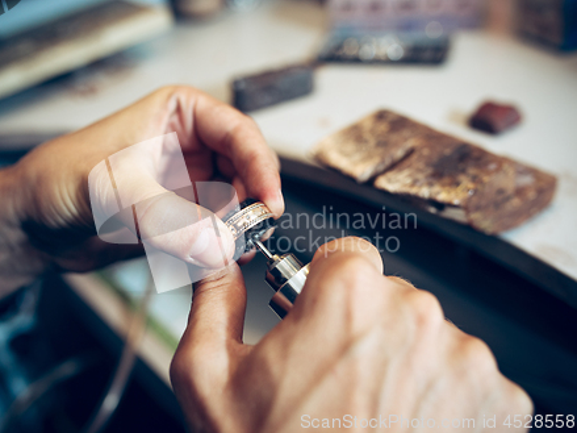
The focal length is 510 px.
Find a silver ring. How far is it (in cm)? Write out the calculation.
Pixel: (247, 219)
Endpoints: (230, 229), (267, 208)
Size in pixels = sqrt((267 - 230)^2 + (229 - 208)^2) = 43 px
Real size ≈ 2.0 cm
Depth = focal length * real size / size in pixels = 510 * 2.0 / 43 = 23.7 cm
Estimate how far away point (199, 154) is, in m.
0.344
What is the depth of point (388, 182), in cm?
30.2
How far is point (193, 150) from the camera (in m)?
0.343
